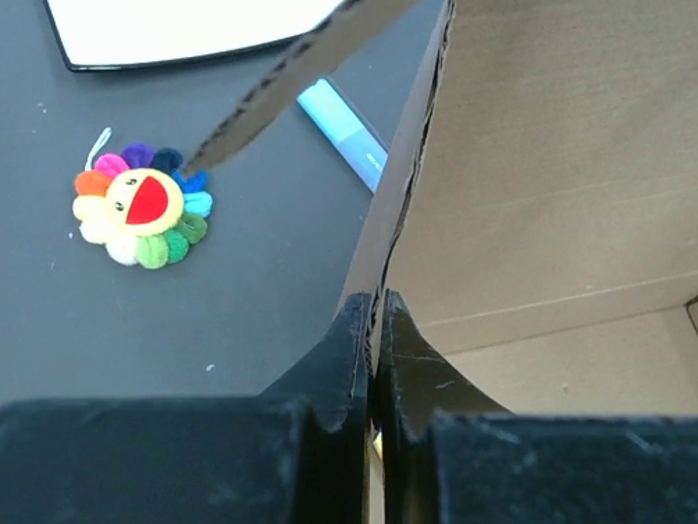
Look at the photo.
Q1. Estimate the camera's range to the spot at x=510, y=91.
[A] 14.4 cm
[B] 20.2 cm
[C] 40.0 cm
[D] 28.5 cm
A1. A

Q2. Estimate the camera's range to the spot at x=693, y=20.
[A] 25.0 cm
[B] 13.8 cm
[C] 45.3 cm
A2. B

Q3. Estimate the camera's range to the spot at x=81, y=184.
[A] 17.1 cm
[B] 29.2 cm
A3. B

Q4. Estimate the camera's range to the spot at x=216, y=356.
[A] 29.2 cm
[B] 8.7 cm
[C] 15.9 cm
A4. A

